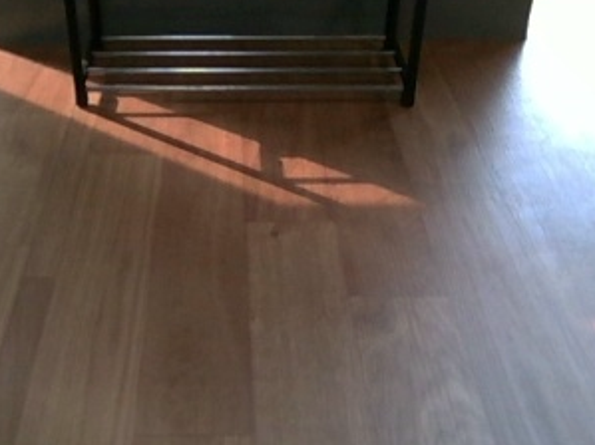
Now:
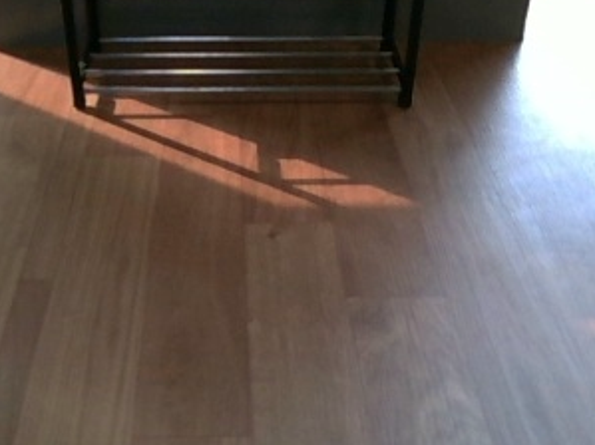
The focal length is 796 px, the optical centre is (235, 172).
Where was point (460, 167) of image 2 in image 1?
[463, 167]
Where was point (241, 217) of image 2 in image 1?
[243, 216]
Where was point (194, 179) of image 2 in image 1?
[196, 178]
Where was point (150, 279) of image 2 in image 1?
[152, 277]
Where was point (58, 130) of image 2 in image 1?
[61, 128]
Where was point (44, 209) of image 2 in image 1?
[47, 207]
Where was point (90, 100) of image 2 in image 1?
[92, 98]
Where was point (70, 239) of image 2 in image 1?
[72, 237]
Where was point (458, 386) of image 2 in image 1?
[460, 385]
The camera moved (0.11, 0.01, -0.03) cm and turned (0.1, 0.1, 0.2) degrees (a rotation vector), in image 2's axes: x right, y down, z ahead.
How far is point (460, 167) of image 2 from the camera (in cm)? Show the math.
Match in image 1: (463, 167)
Lens distortion: small
With the camera's turn undone = (463, 167) rotated by (-0.1, -0.1, -0.2) degrees = (461, 168)
Shift in x = 461 - 460 = 1 px, too small to triangulate
Depth by eye ~ 107.2 cm
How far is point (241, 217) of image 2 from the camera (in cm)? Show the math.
Match in image 1: (243, 216)
Lens distortion: small
With the camera's turn undone = (243, 216) rotated by (-0.1, -0.1, -0.2) degrees = (242, 217)
Shift in x = 242 - 241 = 1 px, too small to triangulate
Depth by eye ~ 97.3 cm
